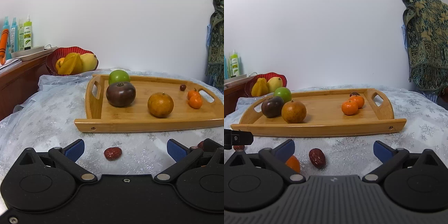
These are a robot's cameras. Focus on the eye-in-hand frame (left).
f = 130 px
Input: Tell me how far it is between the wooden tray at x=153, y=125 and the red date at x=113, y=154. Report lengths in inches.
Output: 3.5in
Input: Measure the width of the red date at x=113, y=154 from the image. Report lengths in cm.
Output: 2.7cm
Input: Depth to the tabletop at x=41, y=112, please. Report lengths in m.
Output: 0.264m
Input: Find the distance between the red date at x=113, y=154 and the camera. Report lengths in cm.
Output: 17.5cm
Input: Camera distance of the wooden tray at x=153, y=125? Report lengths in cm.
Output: 22.2cm
